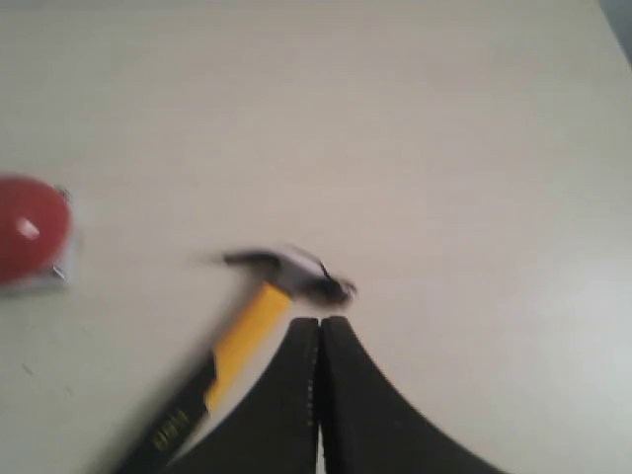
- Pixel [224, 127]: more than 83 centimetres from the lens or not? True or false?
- False
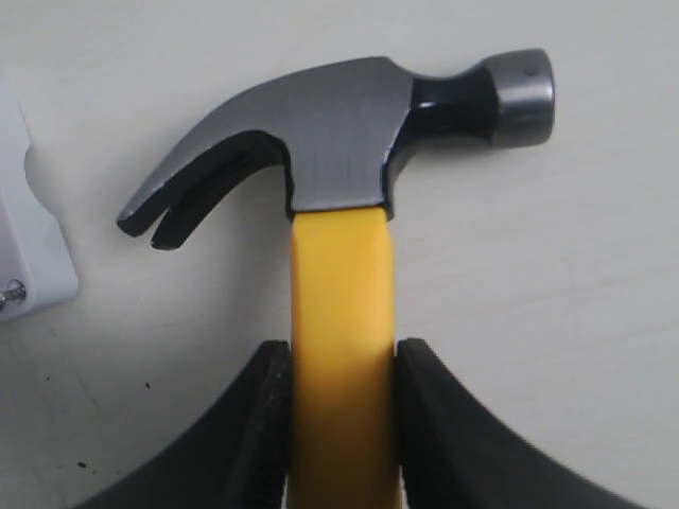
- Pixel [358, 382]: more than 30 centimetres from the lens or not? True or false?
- False
